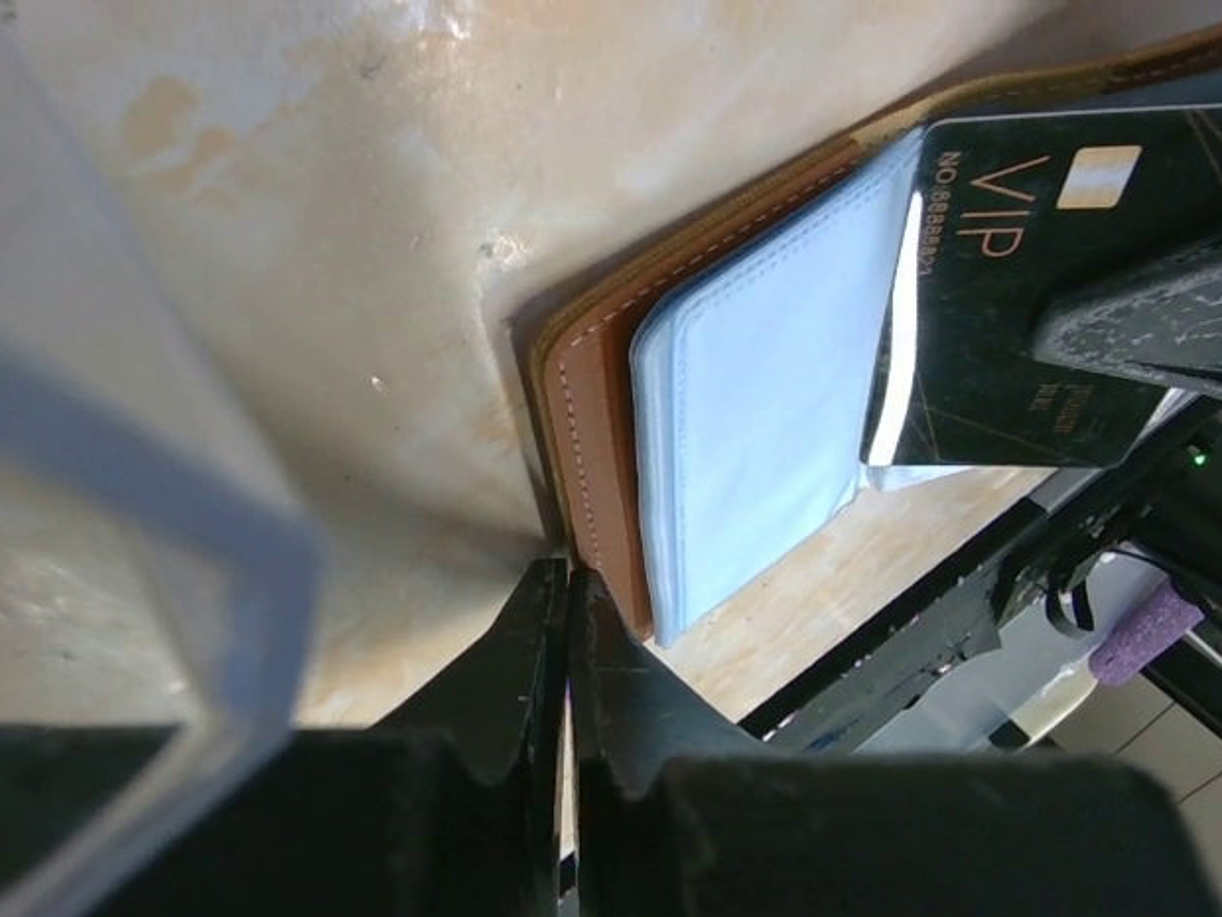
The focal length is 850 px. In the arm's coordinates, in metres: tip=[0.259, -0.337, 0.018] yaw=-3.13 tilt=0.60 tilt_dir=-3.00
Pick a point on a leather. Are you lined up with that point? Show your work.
Leather: pixel (582, 353)
Going straight down, the gripper lands at: (550, 567)
Offset right in the image ≈ 0.002 m
Offset up in the image ≈ 0.051 m
Image right, in the arm's axes = (cos(yaw), sin(yaw)) = (cos(-3.13), sin(-3.13)) = (-1.000, -0.012)
Image up, in the arm's axes = (-sin(yaw), cos(yaw)) = (0.012, -1.000)
Move = offset right × image right + offset up × image up = 0.002 × (-1.000, -0.012) + 0.051 × (0.012, -1.000) = (-0.001, -0.051) m
New position = tip + move = (0.259, -0.337) + (-0.001, -0.051) = (0.258, -0.388) m
Length of the move = √((-0.001)² + (-0.051)²) = 0.051 m
Lined up (within 0.02 m)? 0.051 ≥ 0.02, so no
